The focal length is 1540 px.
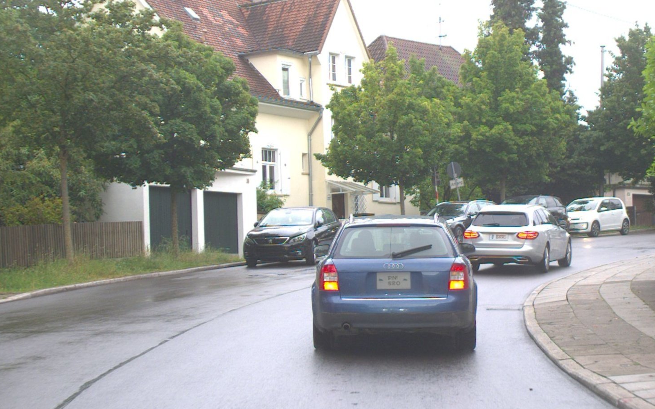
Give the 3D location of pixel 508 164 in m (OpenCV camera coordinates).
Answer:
(6.67, -1.49, 56.83)

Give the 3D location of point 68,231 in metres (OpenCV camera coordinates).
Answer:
(-6.65, 0.70, 39.64)

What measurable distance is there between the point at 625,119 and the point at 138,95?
3750 cm

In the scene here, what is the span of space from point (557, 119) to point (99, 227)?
21675 mm

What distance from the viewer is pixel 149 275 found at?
33.4 metres

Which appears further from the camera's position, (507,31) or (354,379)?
(507,31)

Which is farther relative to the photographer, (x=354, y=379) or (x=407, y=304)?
(x=407, y=304)

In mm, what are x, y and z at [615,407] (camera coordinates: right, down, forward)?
(2280, 1600, 12221)

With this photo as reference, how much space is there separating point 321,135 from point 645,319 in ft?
128

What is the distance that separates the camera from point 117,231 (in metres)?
42.0

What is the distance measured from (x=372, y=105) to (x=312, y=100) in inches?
218

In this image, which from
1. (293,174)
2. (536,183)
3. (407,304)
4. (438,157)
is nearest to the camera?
(407,304)

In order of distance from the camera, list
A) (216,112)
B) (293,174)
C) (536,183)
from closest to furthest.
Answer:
(216,112)
(293,174)
(536,183)

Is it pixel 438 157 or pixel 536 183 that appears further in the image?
pixel 536 183

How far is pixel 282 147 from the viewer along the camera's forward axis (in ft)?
184

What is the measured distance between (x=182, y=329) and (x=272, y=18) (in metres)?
42.0

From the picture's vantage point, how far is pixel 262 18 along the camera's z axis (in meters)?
61.0

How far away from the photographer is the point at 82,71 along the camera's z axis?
31.4m

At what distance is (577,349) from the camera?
16127 millimetres

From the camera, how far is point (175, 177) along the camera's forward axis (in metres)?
37.1

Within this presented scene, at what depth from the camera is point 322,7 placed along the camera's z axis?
59327mm

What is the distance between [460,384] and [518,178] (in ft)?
147

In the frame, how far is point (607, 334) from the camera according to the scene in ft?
57.2
